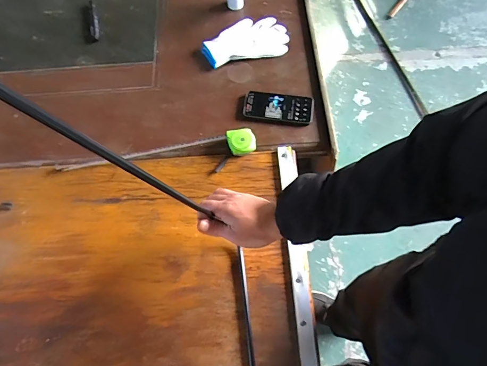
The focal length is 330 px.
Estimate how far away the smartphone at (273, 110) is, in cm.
77.1
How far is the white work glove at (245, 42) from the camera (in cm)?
84.5
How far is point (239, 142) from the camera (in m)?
0.707
